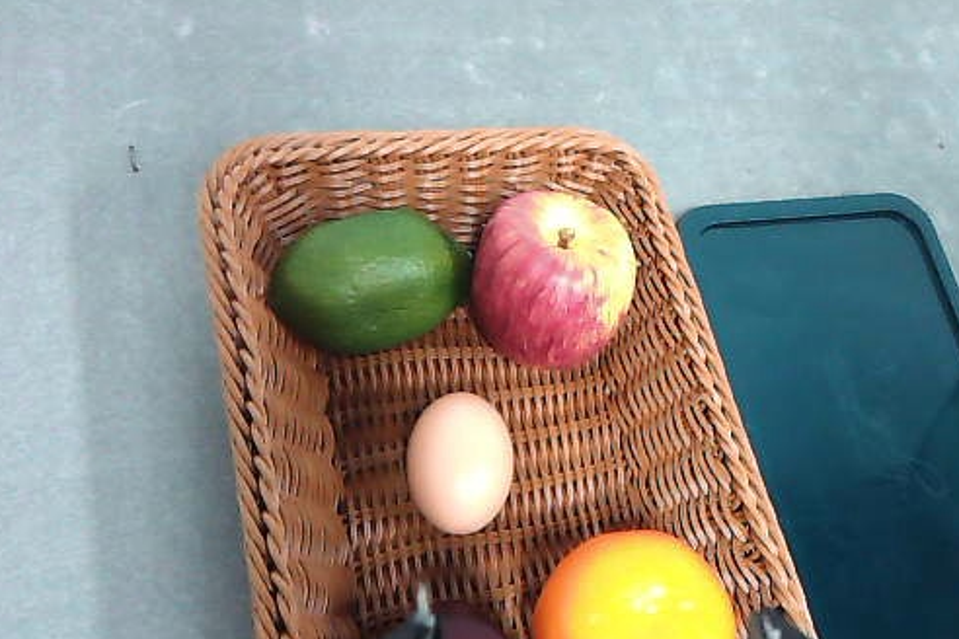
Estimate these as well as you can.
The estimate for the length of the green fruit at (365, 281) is 85 millimeters.
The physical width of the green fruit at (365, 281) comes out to 53 millimeters.
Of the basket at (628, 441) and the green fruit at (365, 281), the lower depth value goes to the green fruit.
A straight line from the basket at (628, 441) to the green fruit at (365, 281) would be 138 millimeters long.
